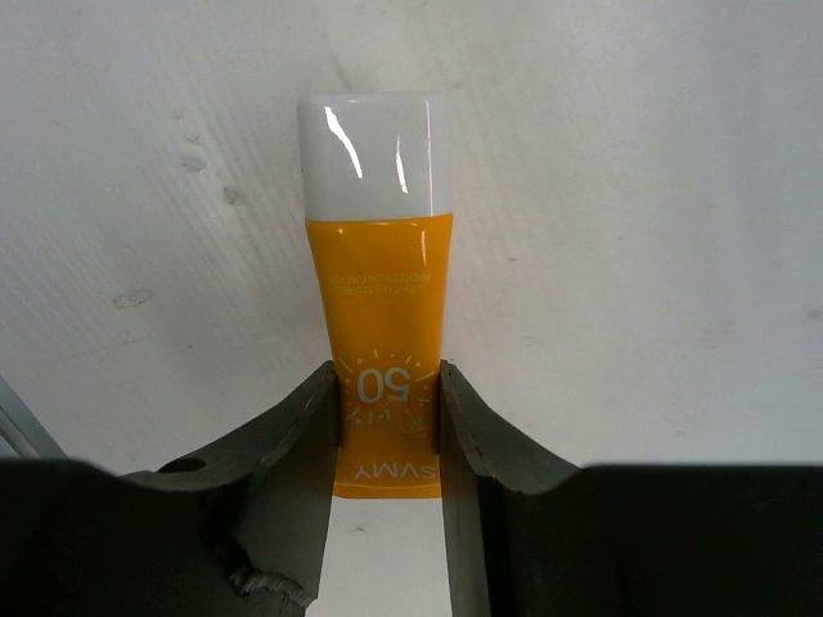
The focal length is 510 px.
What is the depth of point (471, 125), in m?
0.161
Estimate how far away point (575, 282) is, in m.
0.183
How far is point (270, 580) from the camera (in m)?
0.073
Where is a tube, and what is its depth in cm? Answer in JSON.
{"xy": [373, 148], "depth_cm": 11.2}
